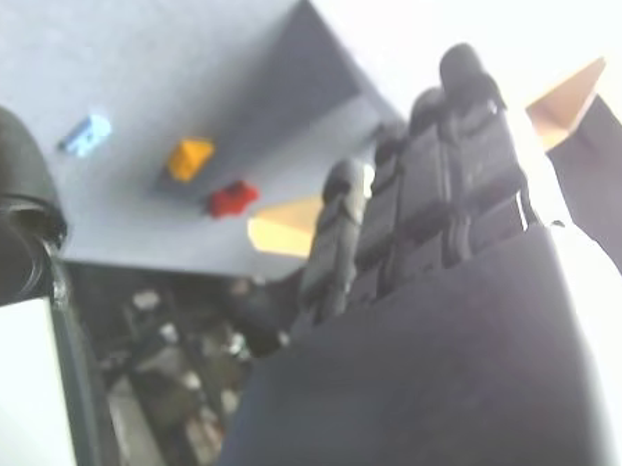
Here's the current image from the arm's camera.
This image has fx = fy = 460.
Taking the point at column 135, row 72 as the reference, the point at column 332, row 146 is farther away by 9.5 in.
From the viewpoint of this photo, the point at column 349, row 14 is 12.5 in away.
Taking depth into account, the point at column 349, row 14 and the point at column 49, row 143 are 9.3 in apart.
